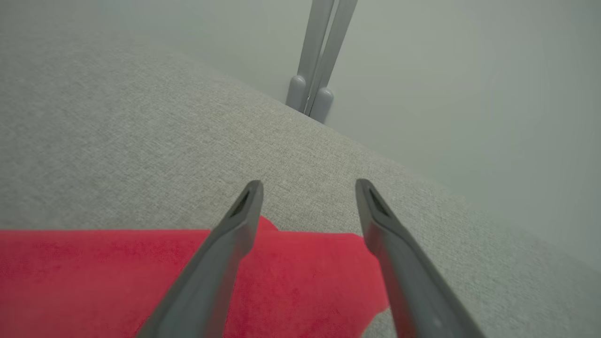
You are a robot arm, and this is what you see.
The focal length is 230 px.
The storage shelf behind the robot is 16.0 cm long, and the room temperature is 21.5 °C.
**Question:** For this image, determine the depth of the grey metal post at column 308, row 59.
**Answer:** roughly 0.501 m

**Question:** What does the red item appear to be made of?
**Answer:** Soft fabric

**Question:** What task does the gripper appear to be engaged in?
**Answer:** Handling a red cloth item

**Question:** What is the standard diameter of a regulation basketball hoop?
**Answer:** 18 inches (about 45.7 cm)

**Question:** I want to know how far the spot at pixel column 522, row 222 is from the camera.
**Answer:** roughly 0.534 m

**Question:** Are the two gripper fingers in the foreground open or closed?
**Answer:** The two gripper fingers are open.

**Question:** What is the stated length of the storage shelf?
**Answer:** 16.0 cm

